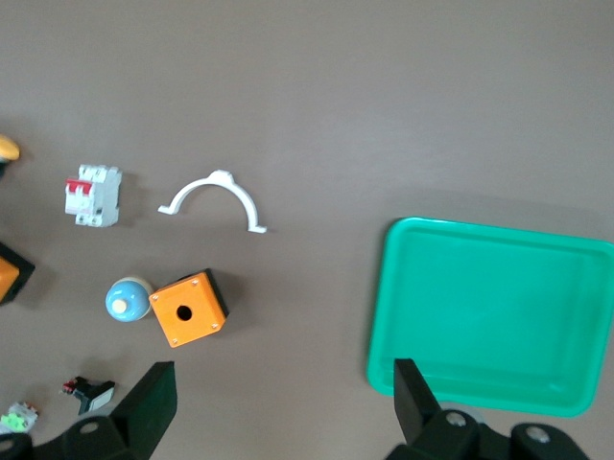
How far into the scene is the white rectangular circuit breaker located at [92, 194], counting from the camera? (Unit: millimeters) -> 469 mm
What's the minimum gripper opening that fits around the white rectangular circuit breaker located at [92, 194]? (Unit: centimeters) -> 6.6 cm
